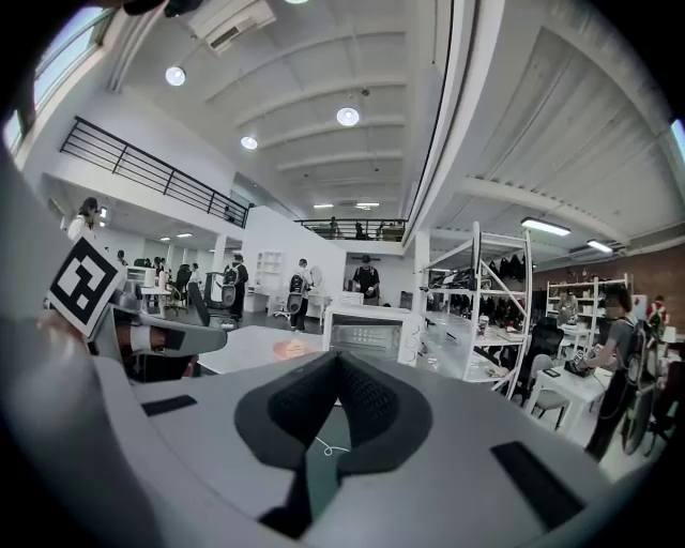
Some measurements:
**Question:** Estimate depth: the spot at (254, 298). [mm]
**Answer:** About 4075 millimetres

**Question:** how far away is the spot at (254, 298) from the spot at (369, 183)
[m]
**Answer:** About 5.641 metres

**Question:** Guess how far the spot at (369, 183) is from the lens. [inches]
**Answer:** About 225.5 inches

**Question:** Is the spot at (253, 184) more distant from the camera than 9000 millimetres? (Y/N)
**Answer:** N

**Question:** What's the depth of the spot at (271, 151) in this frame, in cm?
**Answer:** About 474.3 centimetres

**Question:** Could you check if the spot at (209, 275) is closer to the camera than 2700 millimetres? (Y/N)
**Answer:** N

